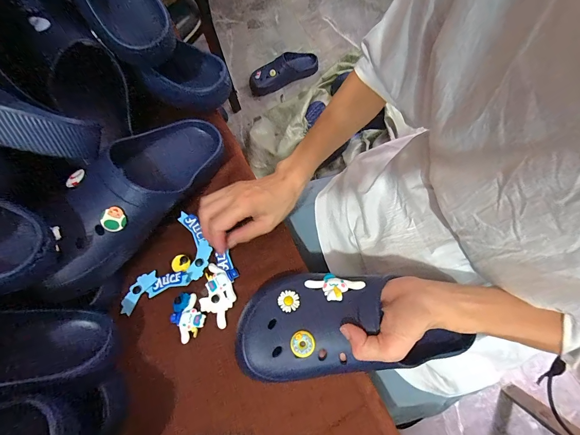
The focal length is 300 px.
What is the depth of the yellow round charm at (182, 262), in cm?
39.8
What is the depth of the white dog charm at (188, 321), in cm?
37.5
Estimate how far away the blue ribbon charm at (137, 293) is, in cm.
39.4
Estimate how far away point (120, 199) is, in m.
0.33
